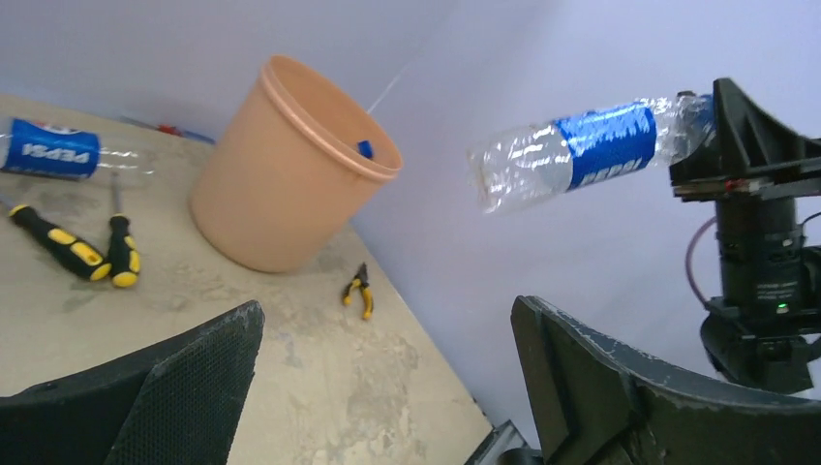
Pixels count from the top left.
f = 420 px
Question: teleop check: sideways distance from claw to the bottle located at x=537, y=162?
Answer: Around 10.2 centimetres right.

Question: how far do the fingers have to go forward to get to the bottle located at x=537, y=162
Answer: Approximately 17.7 centimetres.

